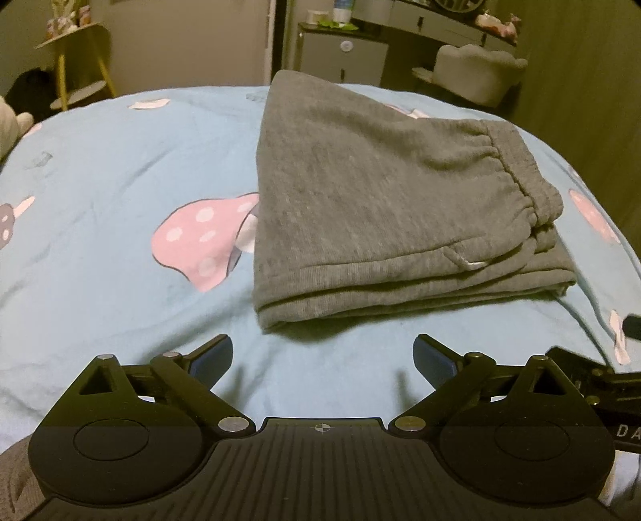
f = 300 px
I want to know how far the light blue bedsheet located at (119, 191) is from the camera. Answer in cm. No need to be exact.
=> 26
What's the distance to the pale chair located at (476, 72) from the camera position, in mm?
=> 1017
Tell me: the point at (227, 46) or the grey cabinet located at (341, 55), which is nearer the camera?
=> grey cabinet located at (341, 55)
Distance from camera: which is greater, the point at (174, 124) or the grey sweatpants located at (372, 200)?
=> point at (174, 124)
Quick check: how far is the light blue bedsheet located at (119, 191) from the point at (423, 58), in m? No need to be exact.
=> 1.56
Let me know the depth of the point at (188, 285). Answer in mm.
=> 206
